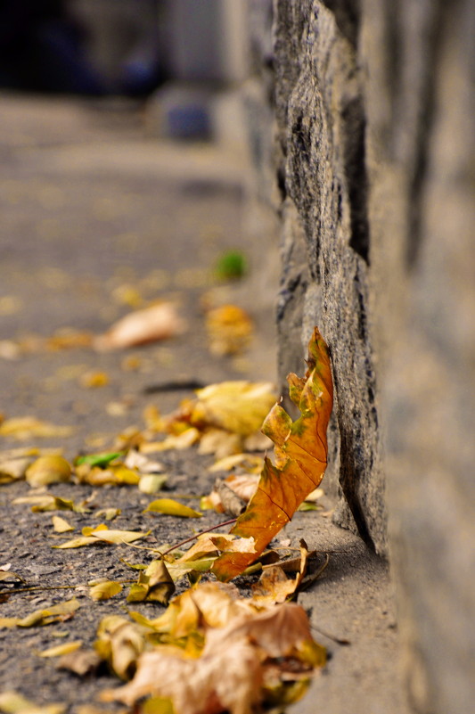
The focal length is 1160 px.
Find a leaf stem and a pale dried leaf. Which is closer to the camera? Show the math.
Leaf stem: pixel (198, 535), depth ≈ 56.0 cm
Pale dried leaf: pixel (142, 328), depth ≈ 108.9 cm
Comparison: 56.0 < 108.9
Closer: leaf stem
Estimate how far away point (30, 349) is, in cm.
107.1
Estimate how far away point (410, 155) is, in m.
0.401
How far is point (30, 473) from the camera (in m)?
0.684
